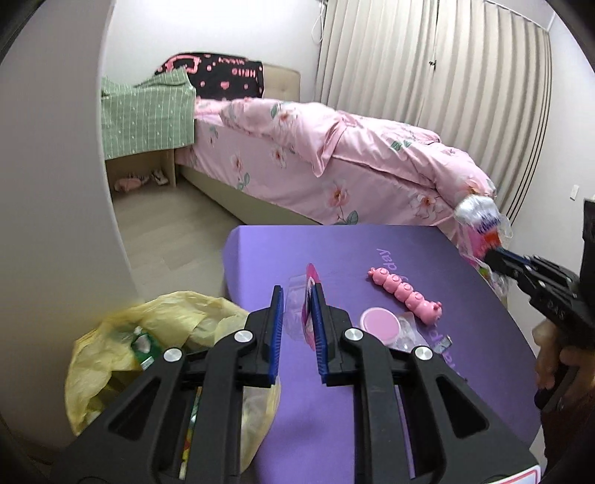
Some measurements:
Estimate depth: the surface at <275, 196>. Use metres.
~1.013 metres

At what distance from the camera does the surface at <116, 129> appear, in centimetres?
~99.8 centimetres

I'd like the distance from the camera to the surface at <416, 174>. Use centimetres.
~59.5 centimetres

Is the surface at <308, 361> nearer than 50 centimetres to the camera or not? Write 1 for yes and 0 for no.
1

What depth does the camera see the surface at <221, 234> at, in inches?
~48.5 inches

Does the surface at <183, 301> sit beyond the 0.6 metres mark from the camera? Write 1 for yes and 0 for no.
0

